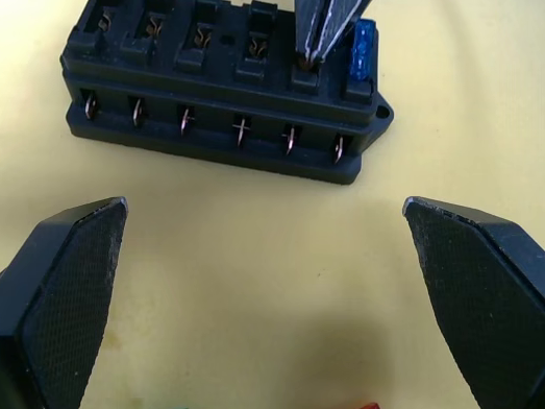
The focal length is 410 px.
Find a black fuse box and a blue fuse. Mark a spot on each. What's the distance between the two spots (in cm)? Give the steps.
Black fuse box: at (197, 75), depth ≈ 11.2 cm
Blue fuse: at (366, 27), depth ≈ 11.3 cm
Difference across the image ≈ 4.9 cm
Depth difference = 11.3 - 11.2 = 0.1 cm
Straight-line distance = sqrt(difference across the image^2 + depth difference^2) = sqrt(4.9^2 + 0.1^2) = 4.9 cm
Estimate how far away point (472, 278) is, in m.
0.073
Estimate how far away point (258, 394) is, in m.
0.099
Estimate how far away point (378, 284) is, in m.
0.111
